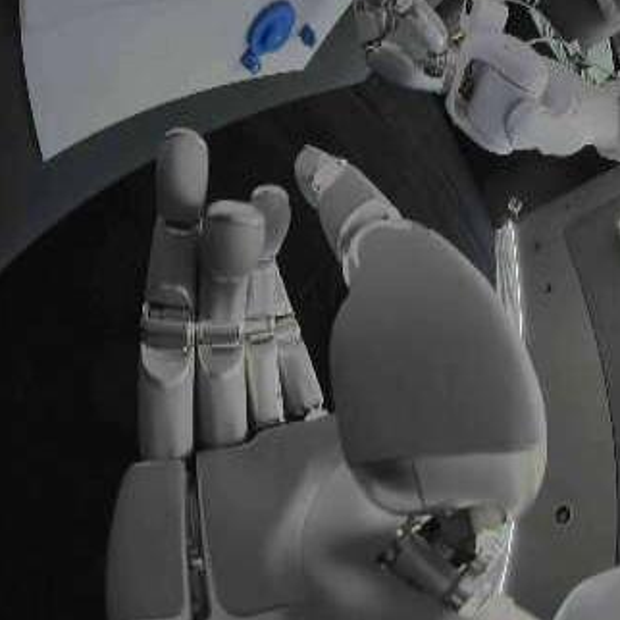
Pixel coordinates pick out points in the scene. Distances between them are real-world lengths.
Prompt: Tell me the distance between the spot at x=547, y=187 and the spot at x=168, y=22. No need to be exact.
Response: around 297 cm

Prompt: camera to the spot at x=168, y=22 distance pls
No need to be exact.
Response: around 13 cm

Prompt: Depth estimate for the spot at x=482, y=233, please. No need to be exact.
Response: around 194 cm

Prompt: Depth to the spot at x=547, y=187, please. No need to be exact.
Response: around 171 cm

